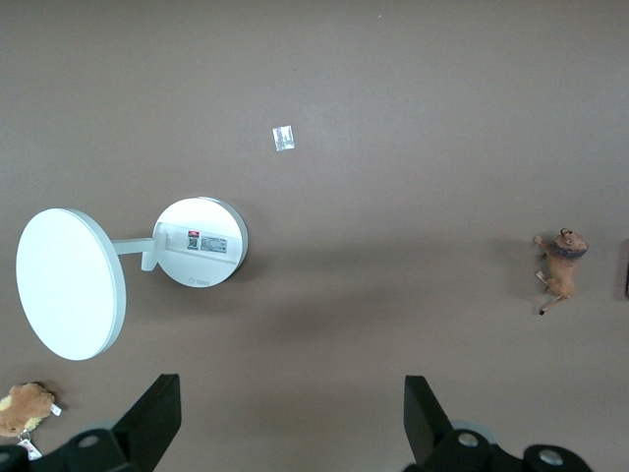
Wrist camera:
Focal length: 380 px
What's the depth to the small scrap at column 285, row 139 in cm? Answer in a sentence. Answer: The small scrap at column 285, row 139 sits 50.1cm from the camera.
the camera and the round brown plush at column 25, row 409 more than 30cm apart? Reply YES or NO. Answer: YES.
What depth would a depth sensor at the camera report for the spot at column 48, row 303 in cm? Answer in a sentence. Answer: From the viewpoint of this photo, the spot at column 48, row 303 is 29.8cm away.
